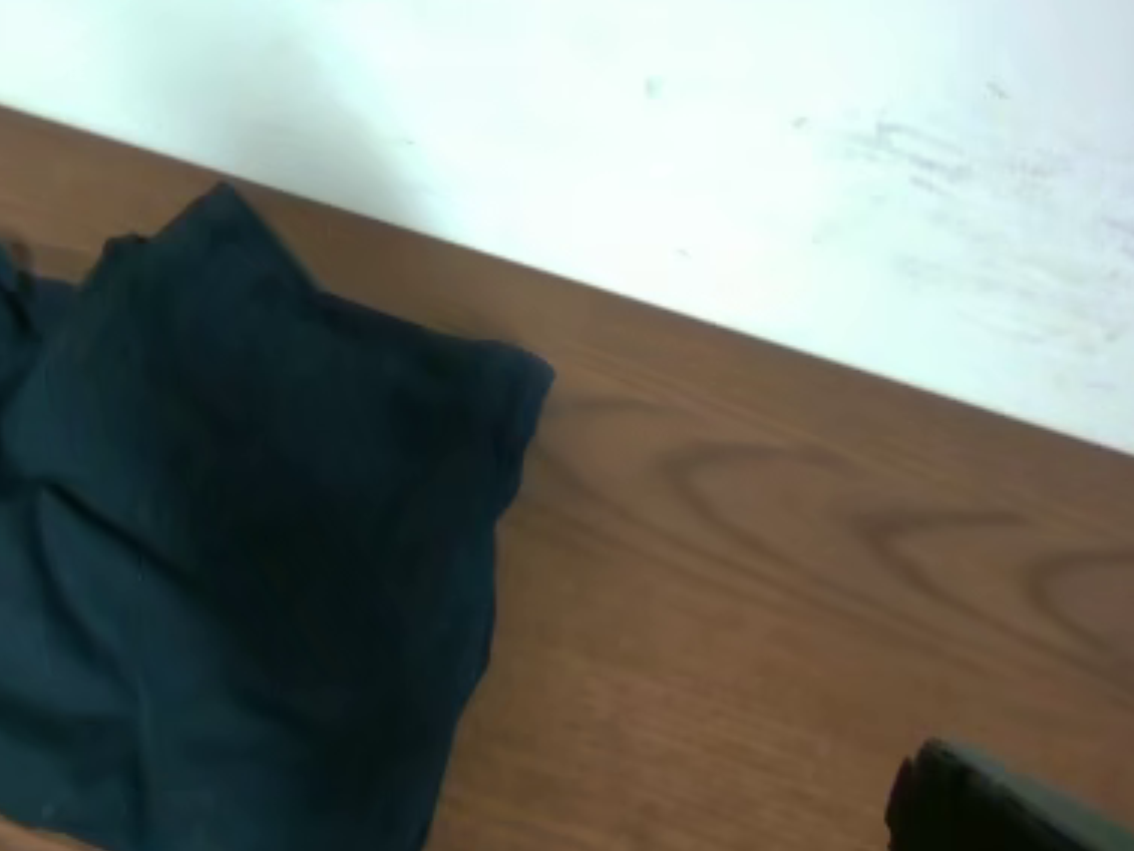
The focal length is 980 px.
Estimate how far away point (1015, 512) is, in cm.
53.2
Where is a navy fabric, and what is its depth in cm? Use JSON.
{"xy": [115, 569], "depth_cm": 37.9}
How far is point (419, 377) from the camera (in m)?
0.45
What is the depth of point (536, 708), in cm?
43.2
